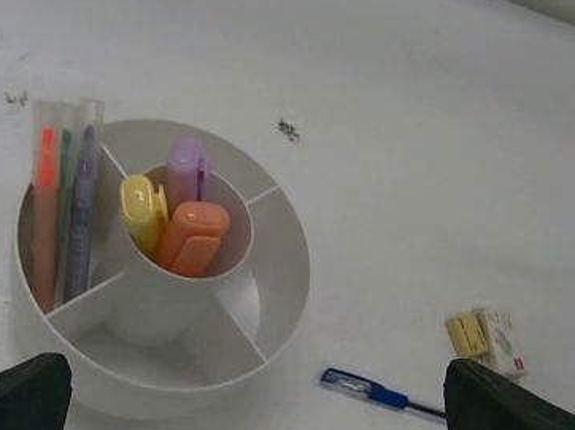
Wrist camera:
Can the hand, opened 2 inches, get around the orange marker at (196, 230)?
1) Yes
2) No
1)
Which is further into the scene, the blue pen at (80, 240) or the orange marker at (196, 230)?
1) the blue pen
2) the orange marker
1)
